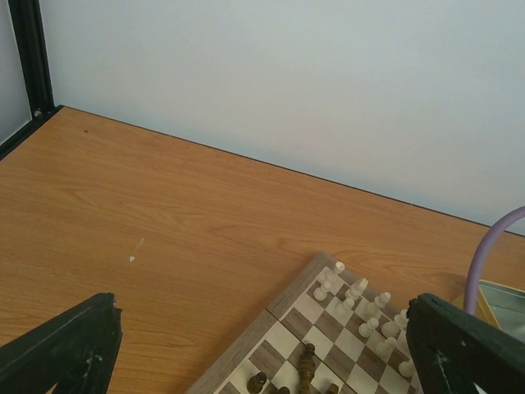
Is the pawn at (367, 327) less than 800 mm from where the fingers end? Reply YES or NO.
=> YES
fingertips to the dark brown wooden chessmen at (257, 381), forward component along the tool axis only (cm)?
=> About 12.5 cm, forward only.
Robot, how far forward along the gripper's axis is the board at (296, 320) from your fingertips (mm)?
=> 213 mm along the approach axis.
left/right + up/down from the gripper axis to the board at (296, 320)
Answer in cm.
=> To center the board at (296, 320) on the tool axis, the gripper moves 4.0 cm right and 21.9 cm down.
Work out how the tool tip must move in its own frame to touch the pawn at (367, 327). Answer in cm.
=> The hand-frame displacement from the fingertips to the pawn at (367, 327) is 12.7 cm right, 23.5 cm down and 21.7 cm forward.
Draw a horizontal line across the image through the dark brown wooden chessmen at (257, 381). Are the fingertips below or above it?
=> The fingertips appear above the dark brown wooden chessmen at (257, 381) in the image.
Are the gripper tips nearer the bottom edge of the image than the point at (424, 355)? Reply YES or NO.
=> NO.
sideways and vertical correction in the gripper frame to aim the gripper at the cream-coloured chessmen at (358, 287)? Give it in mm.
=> It's 121 mm right and 204 mm down in the gripper's frame.
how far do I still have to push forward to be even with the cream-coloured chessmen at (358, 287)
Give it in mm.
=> That'd be 254 mm.
